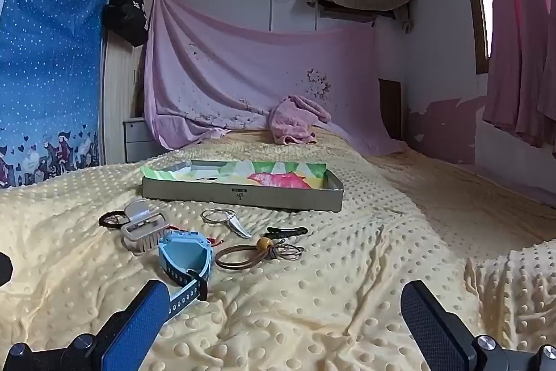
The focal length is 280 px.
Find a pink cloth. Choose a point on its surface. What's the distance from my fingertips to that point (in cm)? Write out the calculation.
Where the fingertips would meet: pixel (285, 280), depth: about 12.9 cm
Pink cloth: pixel (292, 119), depth: about 143.4 cm
Ahead = object depth - fingertip depth = 143.4 - 12.9 = 130.5 cm
Right of the fingertips: about 4.6 cm
Down from the fingertips: about -49.2 cm
Straight-line distance = sqrt(ahead^2 + right^2 + down^2) = sqrt(130.5^2 + 4.6^2 + (-49.2)^2) = 139.5 cm
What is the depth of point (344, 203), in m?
0.486
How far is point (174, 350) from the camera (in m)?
0.156
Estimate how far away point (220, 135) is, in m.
1.436
